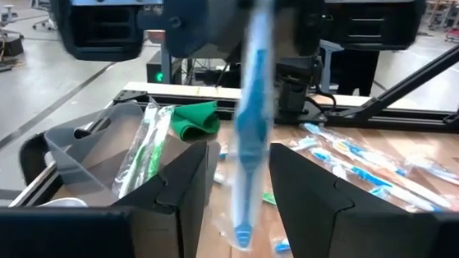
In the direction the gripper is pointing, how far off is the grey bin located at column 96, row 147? 257 millimetres more.
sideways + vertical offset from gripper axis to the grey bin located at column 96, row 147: It's 189 millimetres left and 129 millimetres down in the gripper's frame.
